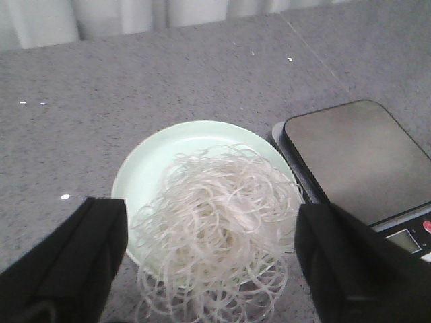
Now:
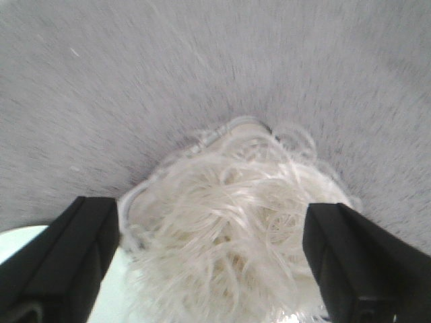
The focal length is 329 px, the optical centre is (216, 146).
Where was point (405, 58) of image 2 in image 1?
out of view
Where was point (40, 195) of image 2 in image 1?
[208, 115]
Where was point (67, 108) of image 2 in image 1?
[229, 73]
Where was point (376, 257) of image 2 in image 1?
on the gripper
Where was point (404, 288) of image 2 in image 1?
on the gripper
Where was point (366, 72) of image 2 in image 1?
out of view
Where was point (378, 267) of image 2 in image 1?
on the gripper
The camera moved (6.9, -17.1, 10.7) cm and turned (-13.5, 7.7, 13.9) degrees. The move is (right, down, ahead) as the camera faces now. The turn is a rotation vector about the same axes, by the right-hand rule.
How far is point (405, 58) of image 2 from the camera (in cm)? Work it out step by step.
Match in image 1: out of view, so can't triangulate
Depth by eye ≈ 39.1 cm
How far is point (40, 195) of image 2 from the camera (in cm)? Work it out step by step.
Match in image 1: (208, 115)
Lens distortion: small
With the camera's turn undone = (208, 115) rotated by (13.5, -7.7, -13.9) degrees = (144, 42)
Shift in y = 42 - 195 = -153 px
Pixels from centre = 42 - 146 = -104 px
Depth = (focal length × move down - pixels from centre × move ahead) / shift = (329 × (-17.1) - (-104) × 10.7) / (-153) = (-5625.9 - (-1112.8)) / (-153) = -4513.1 / (-153) = 29.5 cm
